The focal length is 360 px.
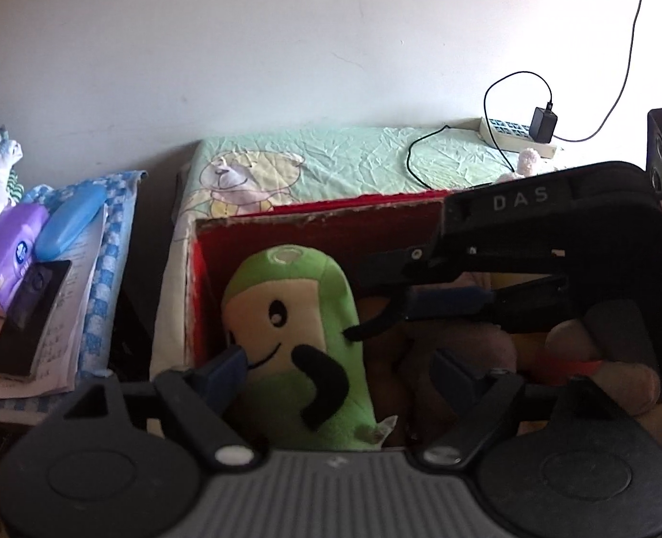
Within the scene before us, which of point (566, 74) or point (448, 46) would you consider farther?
point (566, 74)

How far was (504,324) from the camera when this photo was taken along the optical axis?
0.180 m

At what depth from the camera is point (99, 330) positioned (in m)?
0.298

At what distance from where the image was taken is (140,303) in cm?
75.5

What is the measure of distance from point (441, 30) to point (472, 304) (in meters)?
0.567

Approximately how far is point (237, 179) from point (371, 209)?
0.303m

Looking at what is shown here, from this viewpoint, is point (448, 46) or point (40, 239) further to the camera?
point (448, 46)

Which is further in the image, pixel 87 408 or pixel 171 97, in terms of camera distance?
pixel 171 97

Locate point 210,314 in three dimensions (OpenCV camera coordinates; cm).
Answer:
(-6.6, 2.5, 18.6)

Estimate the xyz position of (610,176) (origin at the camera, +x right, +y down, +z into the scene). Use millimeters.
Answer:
(88, -29, 84)

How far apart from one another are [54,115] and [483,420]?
2.365ft

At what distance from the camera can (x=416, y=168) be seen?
52.0 cm

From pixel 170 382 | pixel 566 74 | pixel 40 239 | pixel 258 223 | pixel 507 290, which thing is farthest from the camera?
pixel 566 74

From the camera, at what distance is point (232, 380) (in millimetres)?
125

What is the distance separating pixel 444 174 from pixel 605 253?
0.451m

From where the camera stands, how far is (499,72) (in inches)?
22.80

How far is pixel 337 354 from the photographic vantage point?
15.1cm

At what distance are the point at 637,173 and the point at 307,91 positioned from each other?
0.568 metres

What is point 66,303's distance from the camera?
0.303 m

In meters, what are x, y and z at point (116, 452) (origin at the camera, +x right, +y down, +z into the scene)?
(-0.041, 0.035, 0.052)

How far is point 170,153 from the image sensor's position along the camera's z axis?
22.60 inches

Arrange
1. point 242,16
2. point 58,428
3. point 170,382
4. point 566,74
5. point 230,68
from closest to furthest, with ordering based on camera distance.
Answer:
1. point 58,428
2. point 170,382
3. point 242,16
4. point 230,68
5. point 566,74
